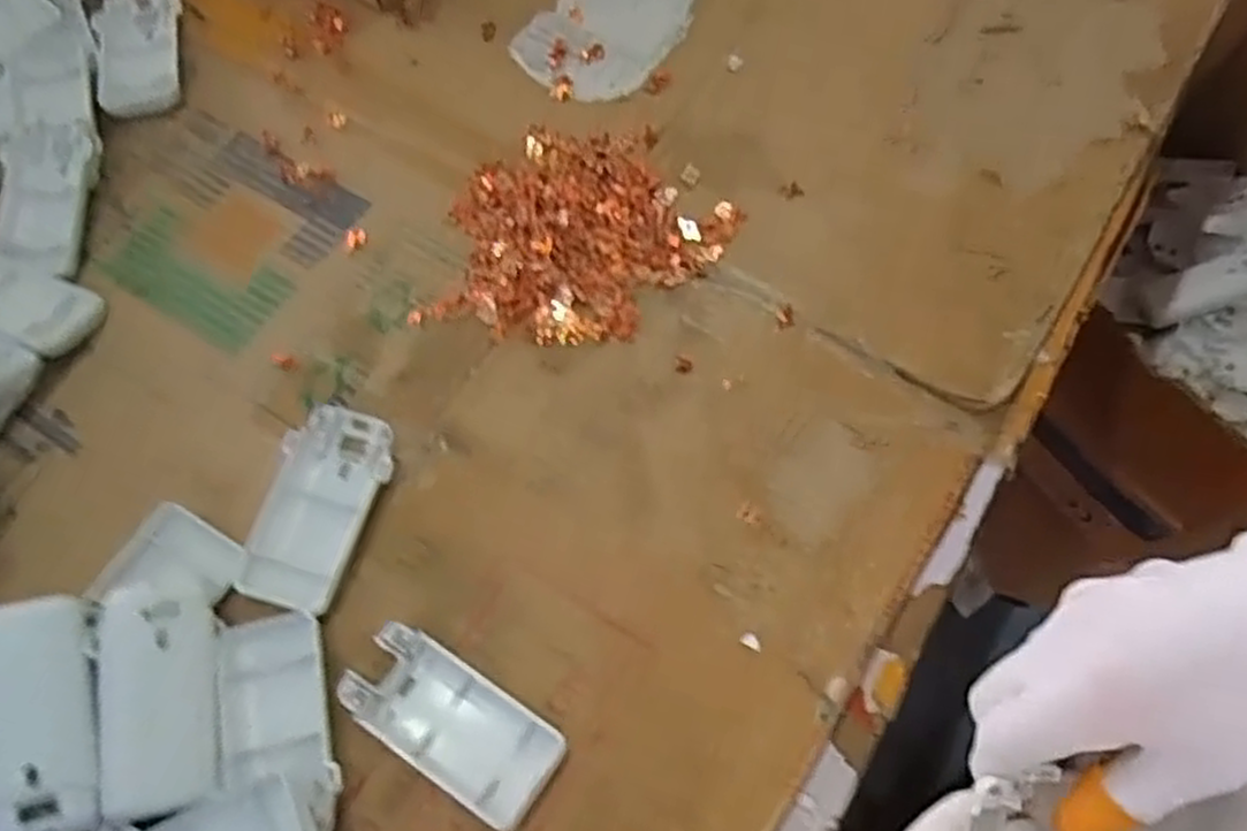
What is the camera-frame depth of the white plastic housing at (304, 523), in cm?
43.3
